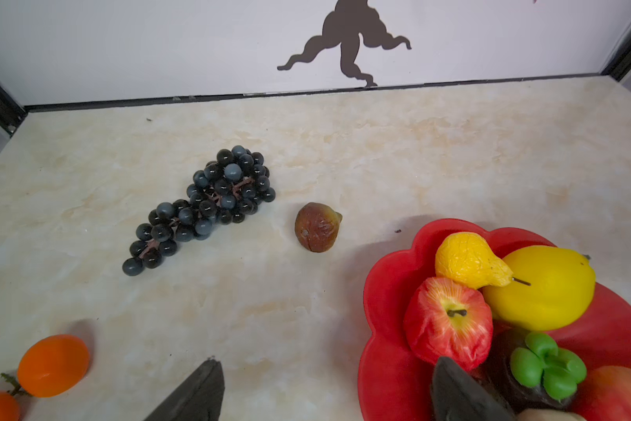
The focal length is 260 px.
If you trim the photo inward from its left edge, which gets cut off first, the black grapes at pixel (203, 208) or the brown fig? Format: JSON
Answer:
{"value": "the black grapes"}
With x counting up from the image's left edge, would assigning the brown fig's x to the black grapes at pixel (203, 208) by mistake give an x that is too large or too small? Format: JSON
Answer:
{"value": "too large"}
